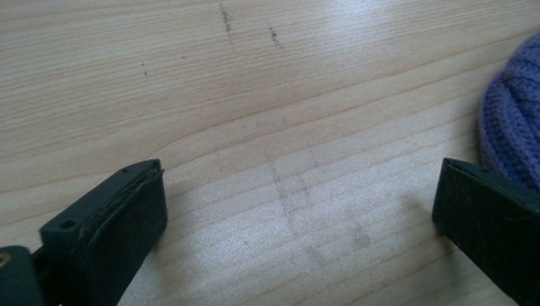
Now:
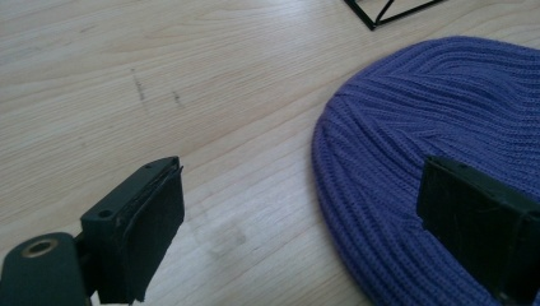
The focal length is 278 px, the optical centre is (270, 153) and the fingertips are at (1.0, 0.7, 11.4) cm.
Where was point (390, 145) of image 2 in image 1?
out of view
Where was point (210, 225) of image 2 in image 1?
[314, 209]
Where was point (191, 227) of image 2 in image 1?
[284, 208]
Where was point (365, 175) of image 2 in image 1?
out of view
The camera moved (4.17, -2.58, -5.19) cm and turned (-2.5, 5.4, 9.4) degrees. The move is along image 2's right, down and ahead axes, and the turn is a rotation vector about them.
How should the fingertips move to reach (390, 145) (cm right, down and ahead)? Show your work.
In image 1: out of view, so can't triangulate
Depth by eye ~ 15.5 cm
Right of the camera = (x - centre x) * depth / focal length = (390 - 270) * 15.5 / 278 = 6.7 cm
Down from the camera = (y - centre y) * depth / focal length = (145 - 153) * 15.5 / 278 = -0.4 cm
From the fingertips = (right, down, depth) - fingertips = (6.7, -0.4, 15.5) - (1.0, 0.7, 11.4) = (5.7, -1.1, 4.1) cm
Would the fingertips close on that exact spot? no
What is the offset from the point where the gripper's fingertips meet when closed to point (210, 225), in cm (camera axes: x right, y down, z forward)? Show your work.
In image 1: (314, 209)
Lens distortion: small
Corrected for the turn = (314, 209) rotated by (2.5, -5.4, -9.4) degrees = (295, 190)
Parallax in x = 295 - 210 = 85 px
Pixels from centre = 295 - 270 = 25 px
Depth = (focal length * move right - pixels from centre * move ahead) / parallax = (278 * 4.17 - 25 * (-5.19)) / 85 = (1159.26 - (-129.75)) / 85 = 1289.01 / 85 = 15.2 cm
Right of the camera = (x - centre x) * depth / focal length = (210 - 270) * 15.2 / 278 = -3.3 cm
Down from the camera = (y - centre y) * depth / focal length = (225 - 153) * 15.2 / 278 = 3.9 cm
From the fingertips = (right, down, depth) - fingertips = (-3.3, 3.9, 15.2) - (1.0, 0.7, 11.4) = (-4.3, 3.2, 3.8) cm
Would the fingertips close on that exact spot? no
